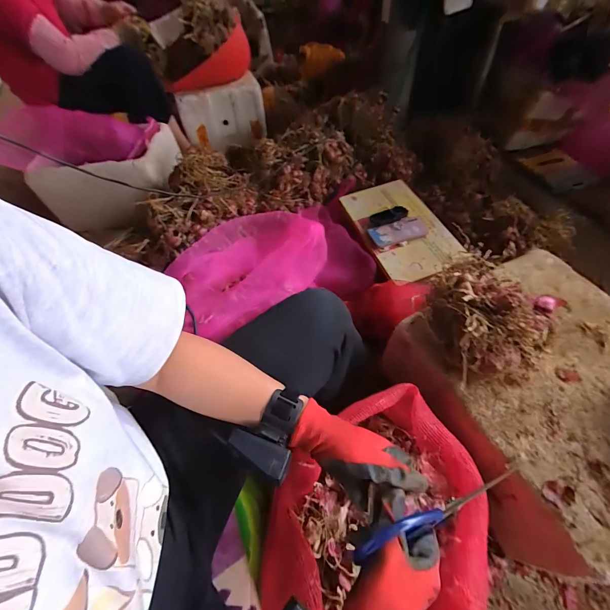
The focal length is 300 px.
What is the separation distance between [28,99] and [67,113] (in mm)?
217

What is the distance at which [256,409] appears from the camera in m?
0.343

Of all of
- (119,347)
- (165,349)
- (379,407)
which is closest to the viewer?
(119,347)

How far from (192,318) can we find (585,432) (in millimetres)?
636

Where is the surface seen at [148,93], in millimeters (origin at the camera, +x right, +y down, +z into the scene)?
(-615, -827, 1182)

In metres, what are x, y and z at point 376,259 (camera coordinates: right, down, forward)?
(0.206, -0.133, 0.872)

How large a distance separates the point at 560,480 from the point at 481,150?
1122 millimetres

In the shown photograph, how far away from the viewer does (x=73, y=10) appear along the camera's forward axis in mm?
1224

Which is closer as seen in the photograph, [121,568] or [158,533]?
[121,568]

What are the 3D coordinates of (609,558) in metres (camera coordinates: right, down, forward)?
(0.408, 0.339, 0.404)

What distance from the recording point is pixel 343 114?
4.016ft

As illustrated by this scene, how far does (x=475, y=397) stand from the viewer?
51.9 centimetres

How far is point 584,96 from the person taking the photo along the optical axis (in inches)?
48.15

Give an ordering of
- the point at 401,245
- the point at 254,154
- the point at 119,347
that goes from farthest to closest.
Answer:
the point at 254,154 → the point at 401,245 → the point at 119,347

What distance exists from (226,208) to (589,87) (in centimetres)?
150.7

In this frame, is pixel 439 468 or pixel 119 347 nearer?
pixel 119 347

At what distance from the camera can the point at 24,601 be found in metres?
0.171

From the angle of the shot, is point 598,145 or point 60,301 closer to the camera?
point 60,301

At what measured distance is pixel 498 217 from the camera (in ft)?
3.322

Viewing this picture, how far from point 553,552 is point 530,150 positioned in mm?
1645

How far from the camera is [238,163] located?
1093 mm

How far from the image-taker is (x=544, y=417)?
0.495 metres

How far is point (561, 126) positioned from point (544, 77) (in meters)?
0.247
